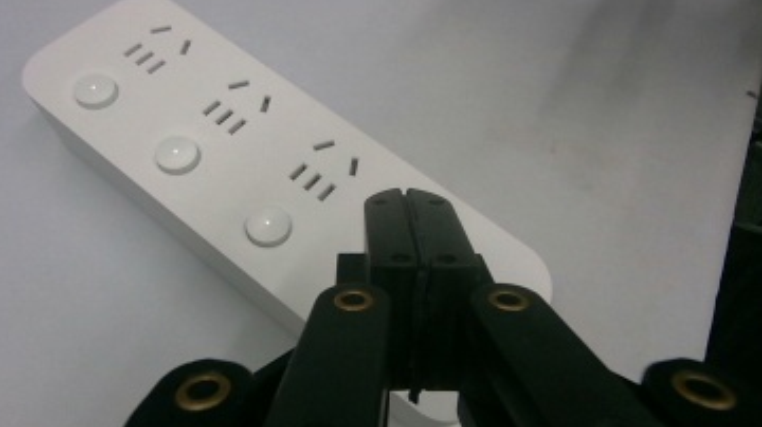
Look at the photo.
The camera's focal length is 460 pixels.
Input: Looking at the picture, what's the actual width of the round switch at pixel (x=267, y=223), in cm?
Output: 1.4cm
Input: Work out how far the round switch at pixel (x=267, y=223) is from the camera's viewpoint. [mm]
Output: 151mm
